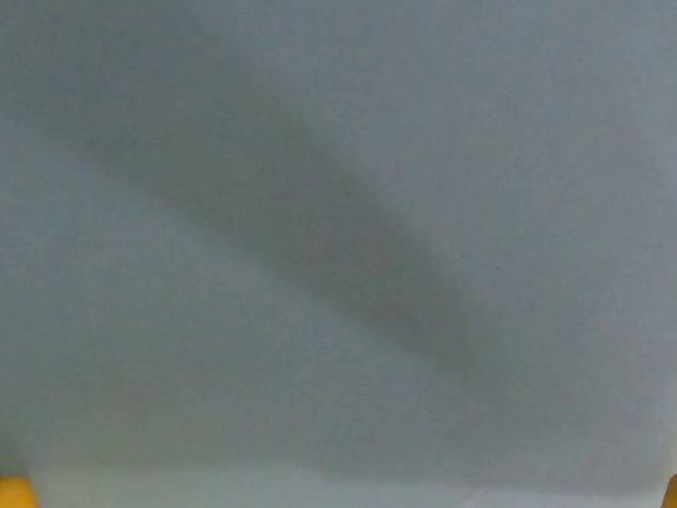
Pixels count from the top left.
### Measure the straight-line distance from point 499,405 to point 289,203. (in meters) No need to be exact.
Approximately 0.04 m

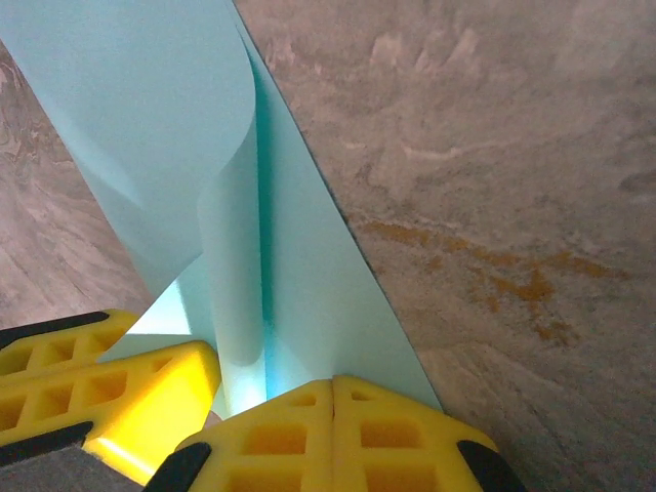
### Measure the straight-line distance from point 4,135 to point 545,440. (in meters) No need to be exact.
Approximately 0.28 m

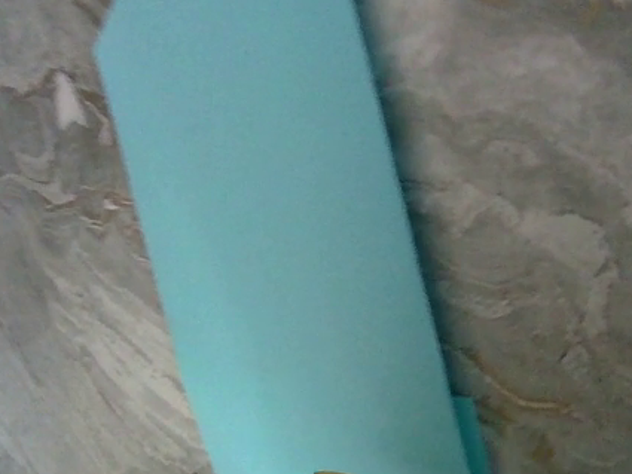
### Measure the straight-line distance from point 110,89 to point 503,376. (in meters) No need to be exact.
Approximately 0.13 m

